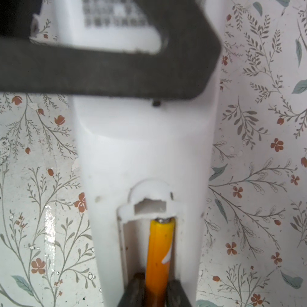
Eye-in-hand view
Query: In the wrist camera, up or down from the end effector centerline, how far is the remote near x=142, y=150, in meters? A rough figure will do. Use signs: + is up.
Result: +0.07
